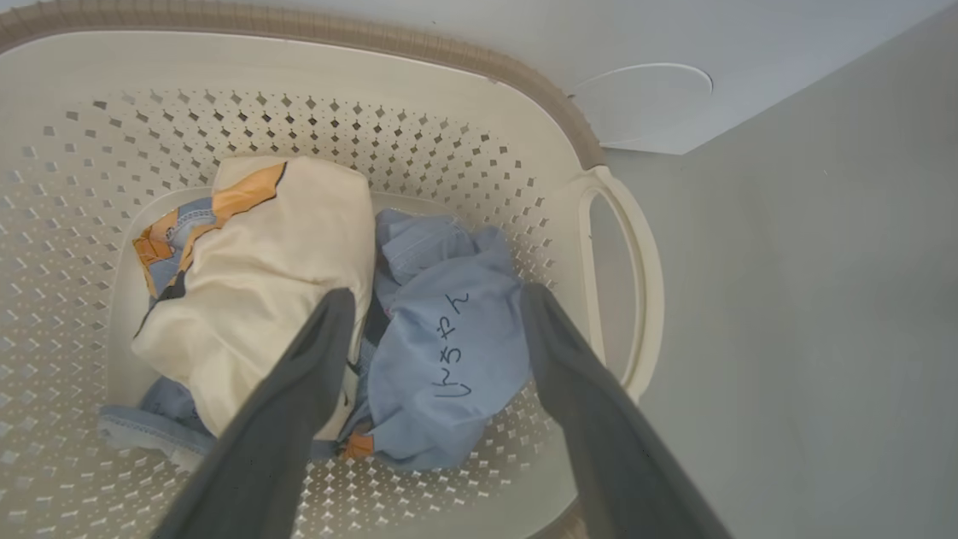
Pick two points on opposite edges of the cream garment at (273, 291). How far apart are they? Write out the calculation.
Actual size: about 15.0 cm
Edges: (206, 427), (336, 165)
Size in the image = sqrt((336 - 206)^2 + (427 - 165)^2) = 292 px
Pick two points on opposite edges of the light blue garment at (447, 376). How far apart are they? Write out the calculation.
Actual size: about 12.7 cm
Edges: (442, 467), (456, 224)
Size in the image = sqrt((456 - 442)^2 + (467 - 224)^2) = 243 px
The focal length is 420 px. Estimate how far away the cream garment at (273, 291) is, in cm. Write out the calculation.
Distance = focal length * actual size / size in the image = 420 * 15.0 / 292 = 21.6 cm
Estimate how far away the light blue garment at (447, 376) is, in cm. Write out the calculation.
Distance = focal length * actual size / size in the image = 420 * 12.7 / 243 = 22.0 cm
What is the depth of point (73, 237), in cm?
21.9
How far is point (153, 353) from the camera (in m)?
0.207
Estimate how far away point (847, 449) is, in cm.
37.9
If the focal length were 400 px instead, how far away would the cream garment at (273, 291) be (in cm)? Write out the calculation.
Distance = focal length * actual size / size in the image = 400 * 15.0 / 292 = 20.5 cm
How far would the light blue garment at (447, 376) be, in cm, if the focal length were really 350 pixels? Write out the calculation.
Distance = focal length * actual size / size in the image = 350 * 12.7 / 243 = 18.3 cm
